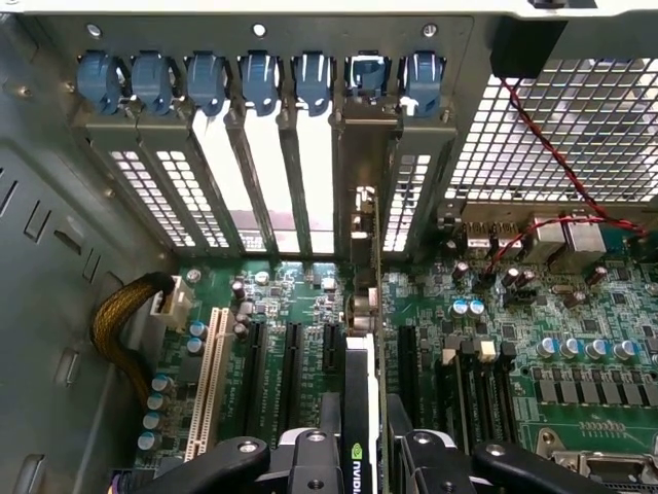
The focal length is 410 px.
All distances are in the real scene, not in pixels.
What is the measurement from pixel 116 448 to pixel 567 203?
0.870 ft

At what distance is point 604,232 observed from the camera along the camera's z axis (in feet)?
0.78

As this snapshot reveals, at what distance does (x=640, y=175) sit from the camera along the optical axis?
0.658ft

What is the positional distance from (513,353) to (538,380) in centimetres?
2.8

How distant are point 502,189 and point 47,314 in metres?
0.22

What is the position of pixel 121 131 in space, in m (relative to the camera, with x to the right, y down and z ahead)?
(-0.081, -0.047, 0.157)

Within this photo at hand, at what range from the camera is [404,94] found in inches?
5.89

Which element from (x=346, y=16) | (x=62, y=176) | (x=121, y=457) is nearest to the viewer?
(x=346, y=16)

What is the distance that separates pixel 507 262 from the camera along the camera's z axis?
0.800 ft

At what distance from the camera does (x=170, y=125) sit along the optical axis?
156mm

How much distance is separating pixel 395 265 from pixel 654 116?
14.0 cm

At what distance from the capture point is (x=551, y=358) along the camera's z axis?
0.22 metres

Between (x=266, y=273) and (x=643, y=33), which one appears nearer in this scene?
(x=643, y=33)

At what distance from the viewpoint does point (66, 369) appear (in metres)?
0.16

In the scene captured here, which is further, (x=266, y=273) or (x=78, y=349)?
(x=266, y=273)

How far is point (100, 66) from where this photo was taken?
0.480 feet

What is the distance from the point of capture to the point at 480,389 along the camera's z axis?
0.20 metres

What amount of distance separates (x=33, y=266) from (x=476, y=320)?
0.690 feet

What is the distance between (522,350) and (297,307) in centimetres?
12.7

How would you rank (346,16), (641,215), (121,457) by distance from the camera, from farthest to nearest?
1. (641,215)
2. (121,457)
3. (346,16)

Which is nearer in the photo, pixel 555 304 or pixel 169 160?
pixel 169 160

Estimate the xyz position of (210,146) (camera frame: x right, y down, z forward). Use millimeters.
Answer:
(-49, -44, 168)

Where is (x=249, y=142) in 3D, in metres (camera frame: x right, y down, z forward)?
(-0.032, -0.045, 0.166)
